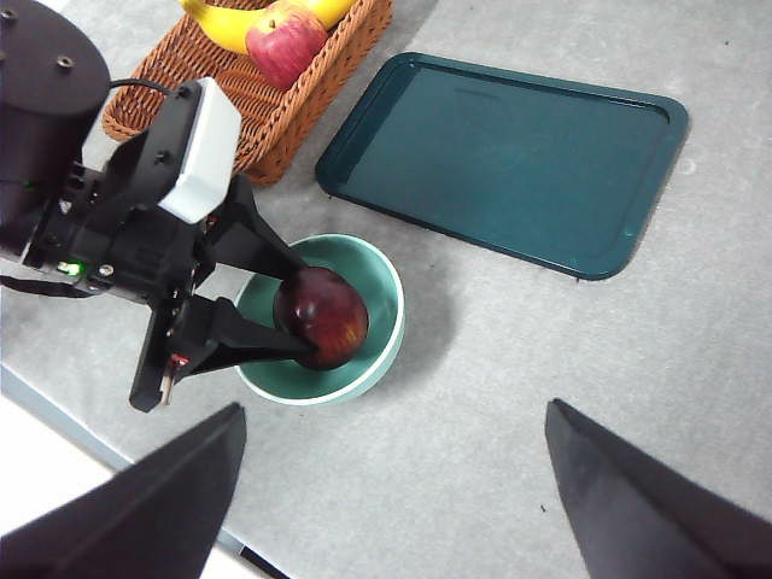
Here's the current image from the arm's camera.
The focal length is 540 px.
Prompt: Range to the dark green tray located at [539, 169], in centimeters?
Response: 41.9 centimeters

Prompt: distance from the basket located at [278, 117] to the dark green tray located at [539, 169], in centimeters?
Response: 21.1 centimeters

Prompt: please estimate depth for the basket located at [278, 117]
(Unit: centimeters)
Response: 43.7 centimeters

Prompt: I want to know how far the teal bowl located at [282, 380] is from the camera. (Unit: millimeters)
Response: 365 millimeters

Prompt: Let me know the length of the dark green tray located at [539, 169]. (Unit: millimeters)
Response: 267 millimeters

